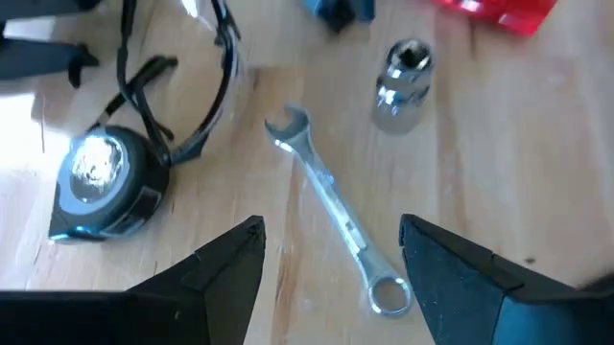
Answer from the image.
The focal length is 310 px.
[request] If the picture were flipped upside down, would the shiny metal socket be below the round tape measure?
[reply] yes
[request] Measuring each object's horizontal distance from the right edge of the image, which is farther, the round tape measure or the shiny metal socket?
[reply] the round tape measure
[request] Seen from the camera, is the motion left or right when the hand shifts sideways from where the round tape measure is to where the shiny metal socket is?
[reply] right
